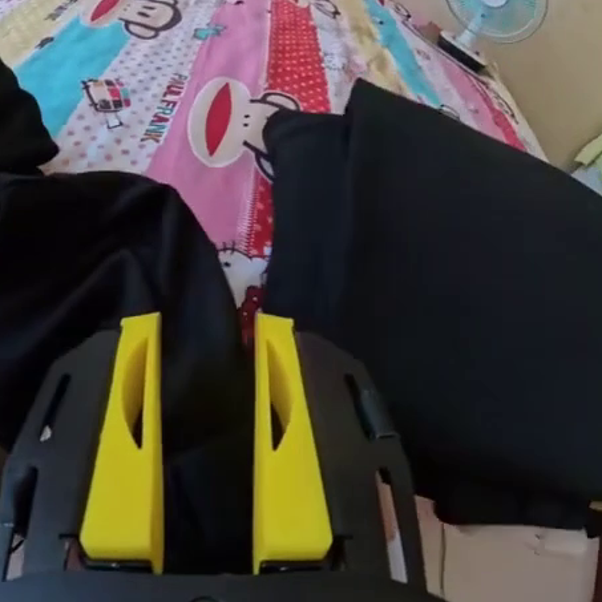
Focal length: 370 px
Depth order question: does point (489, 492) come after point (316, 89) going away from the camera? no
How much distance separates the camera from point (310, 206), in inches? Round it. 11 inches
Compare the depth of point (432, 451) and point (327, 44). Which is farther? point (327, 44)
